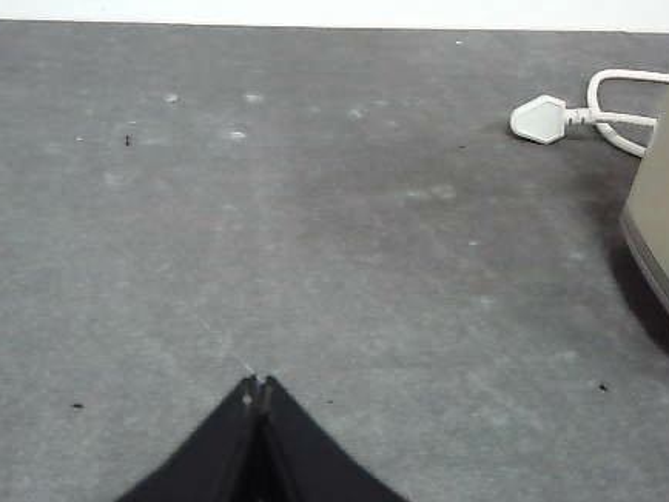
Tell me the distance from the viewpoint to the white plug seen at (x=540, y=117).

It's roughly 0.504 meters from the lens.

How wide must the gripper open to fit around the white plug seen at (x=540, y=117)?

0.042 meters or so.

